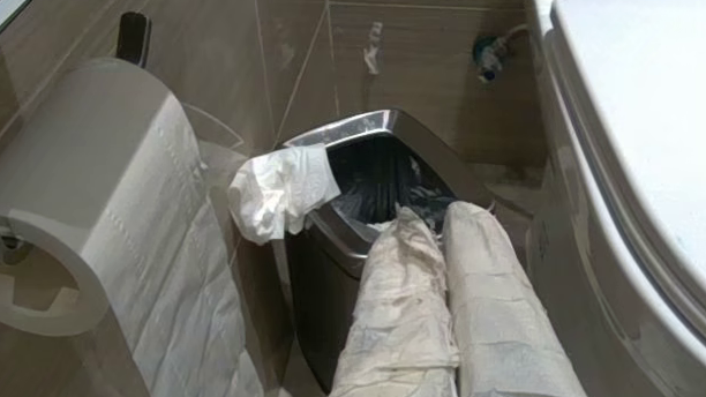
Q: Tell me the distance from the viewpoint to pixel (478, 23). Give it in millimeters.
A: 1087 mm.
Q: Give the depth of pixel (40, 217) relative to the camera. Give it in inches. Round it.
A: 10 in.
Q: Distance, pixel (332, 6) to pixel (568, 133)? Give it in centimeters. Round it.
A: 58 cm.
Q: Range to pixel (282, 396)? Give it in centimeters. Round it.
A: 87 cm.
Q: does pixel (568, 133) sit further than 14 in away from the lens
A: Yes.
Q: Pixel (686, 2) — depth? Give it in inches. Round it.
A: 27 in.
